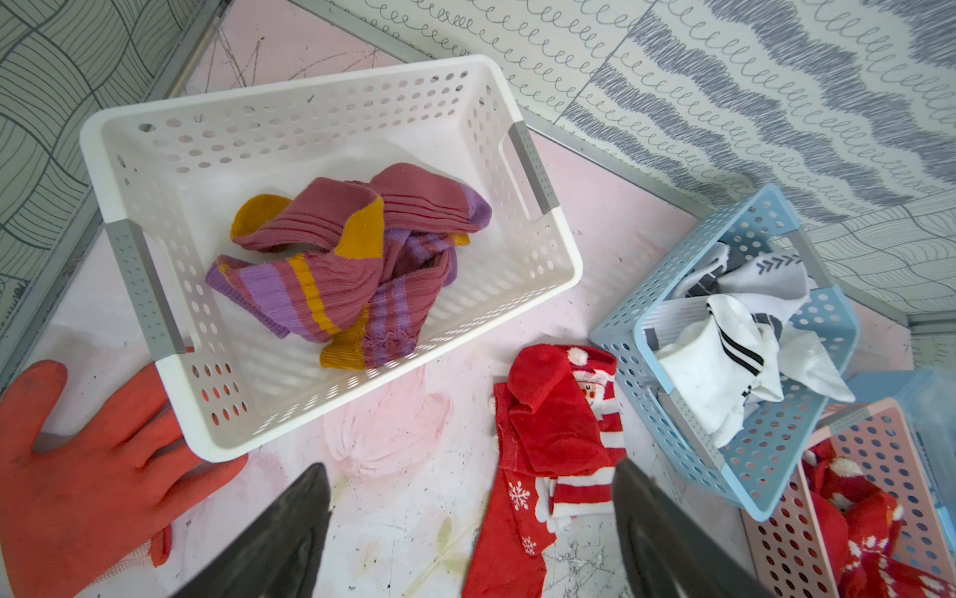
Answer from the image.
Q: Does the TCP fall short of the white basket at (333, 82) after 50 centimetres along its heading? Answer in JSON.
A: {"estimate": false}
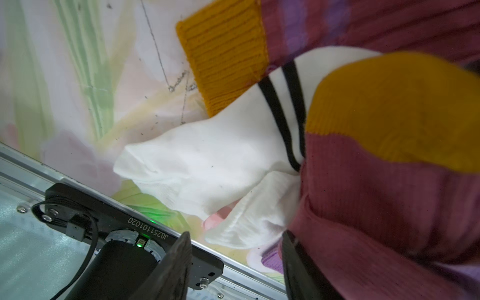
Q: Does the TCP fall short of the white sock at (208, 160) after 3.6 centimetres along its heading? Answer in JSON.
A: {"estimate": true}
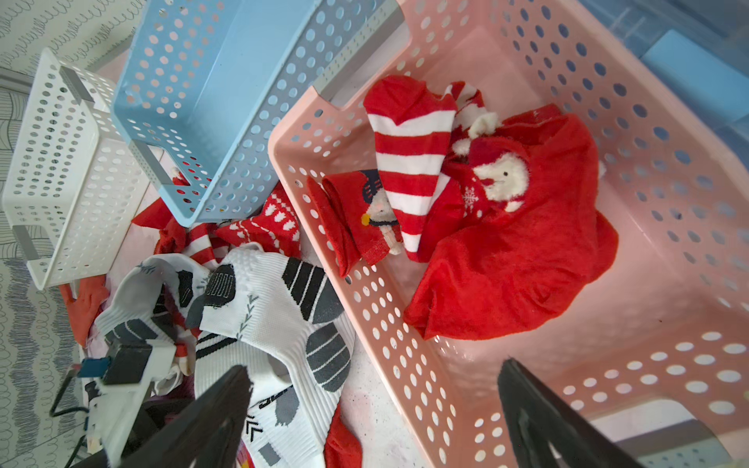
Q: Does the TCP fall short of the white sock at (284, 307) after 7.8 centimetres along its heading? Answer in JSON.
A: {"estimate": true}
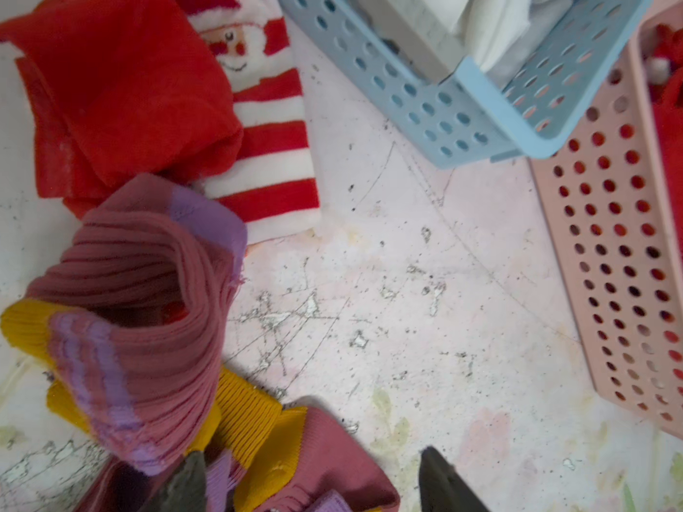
Q: Does the TCP fall short of the striped Santa sock at (272, 151) after 16 centimetres along its heading? Answer in JSON.
A: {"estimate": false}
